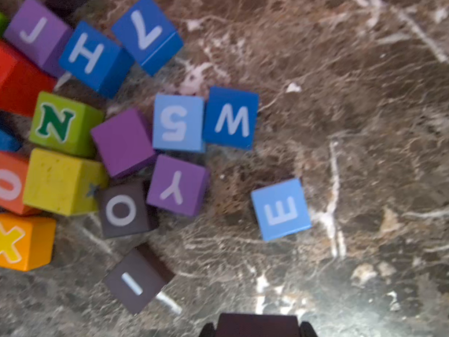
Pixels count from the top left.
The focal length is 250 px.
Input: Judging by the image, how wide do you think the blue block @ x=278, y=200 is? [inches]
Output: roughly 1.2 in
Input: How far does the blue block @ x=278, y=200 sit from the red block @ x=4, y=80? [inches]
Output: roughly 6.5 in
